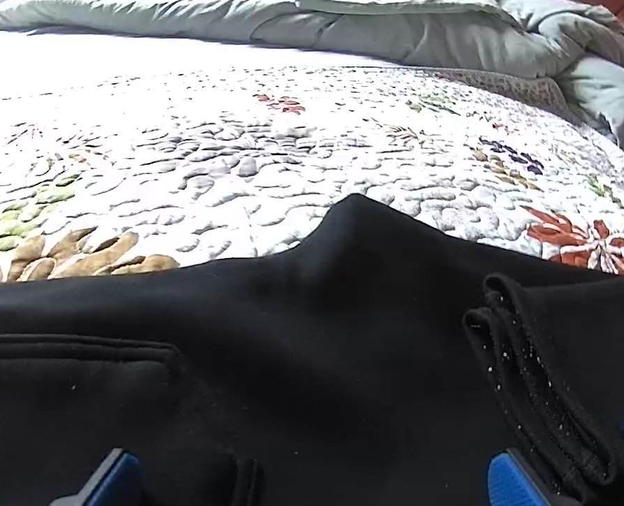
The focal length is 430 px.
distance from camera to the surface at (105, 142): 331 mm
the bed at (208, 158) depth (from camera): 320 mm
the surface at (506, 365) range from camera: 180 mm
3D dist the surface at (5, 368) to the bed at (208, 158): 234 mm
